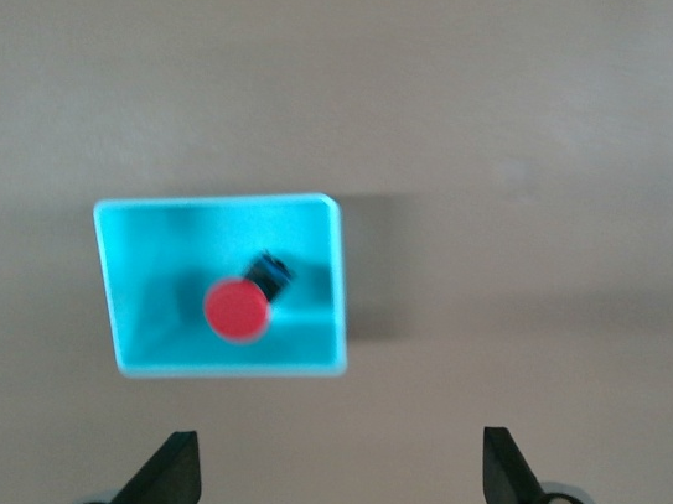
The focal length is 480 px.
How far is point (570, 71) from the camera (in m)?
0.316
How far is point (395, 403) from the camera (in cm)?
37.1
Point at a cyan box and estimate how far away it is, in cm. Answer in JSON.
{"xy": [165, 248], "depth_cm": 34.2}
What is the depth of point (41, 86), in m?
0.332
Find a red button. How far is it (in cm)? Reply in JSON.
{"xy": [237, 306], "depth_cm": 27.7}
